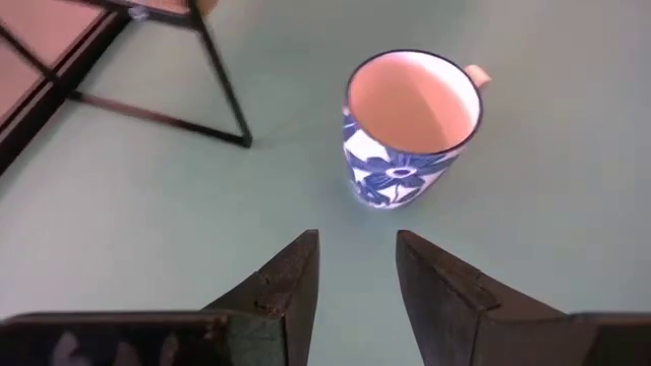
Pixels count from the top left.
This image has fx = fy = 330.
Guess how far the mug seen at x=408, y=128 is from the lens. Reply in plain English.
The z-distance from the camera to the mug seen at x=408, y=128 is 9.1 inches.
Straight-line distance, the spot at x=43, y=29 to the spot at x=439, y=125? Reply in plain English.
The direct distance between the spot at x=43, y=29 and the spot at x=439, y=125 works out to 17.1 inches.
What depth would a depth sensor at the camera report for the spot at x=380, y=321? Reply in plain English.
The estimated depth of the spot at x=380, y=321 from the camera is 9.7 inches.
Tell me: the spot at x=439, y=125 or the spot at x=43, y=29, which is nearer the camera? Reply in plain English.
Comparing how far the spot at x=439, y=125 and the spot at x=43, y=29 are from the camera, the nearer is the spot at x=439, y=125.
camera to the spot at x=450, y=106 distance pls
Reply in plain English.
The camera's distance to the spot at x=450, y=106 comes out to 8.5 inches.
